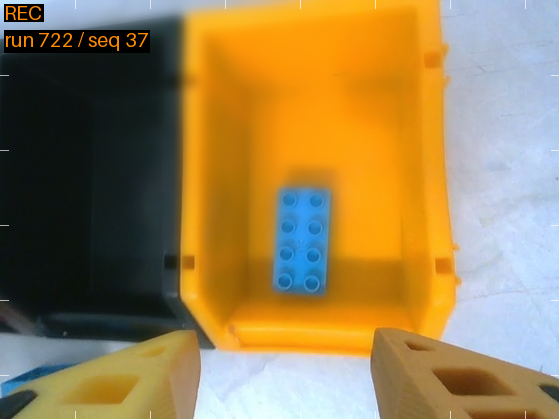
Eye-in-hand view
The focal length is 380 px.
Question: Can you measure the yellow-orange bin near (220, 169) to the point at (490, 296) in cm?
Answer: 17.5 centimetres

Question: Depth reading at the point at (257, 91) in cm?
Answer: 25.6 centimetres

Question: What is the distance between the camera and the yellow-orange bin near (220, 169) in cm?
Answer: 20.5 centimetres

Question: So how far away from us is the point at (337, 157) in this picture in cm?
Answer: 24.4 centimetres

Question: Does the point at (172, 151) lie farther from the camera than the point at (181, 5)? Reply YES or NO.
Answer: NO

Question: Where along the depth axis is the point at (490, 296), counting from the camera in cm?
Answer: 22.3 centimetres

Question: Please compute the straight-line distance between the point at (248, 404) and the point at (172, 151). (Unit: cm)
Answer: 17.4 centimetres

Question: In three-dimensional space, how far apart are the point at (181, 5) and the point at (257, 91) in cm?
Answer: 9.4 centimetres

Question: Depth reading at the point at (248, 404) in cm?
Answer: 25.0 centimetres

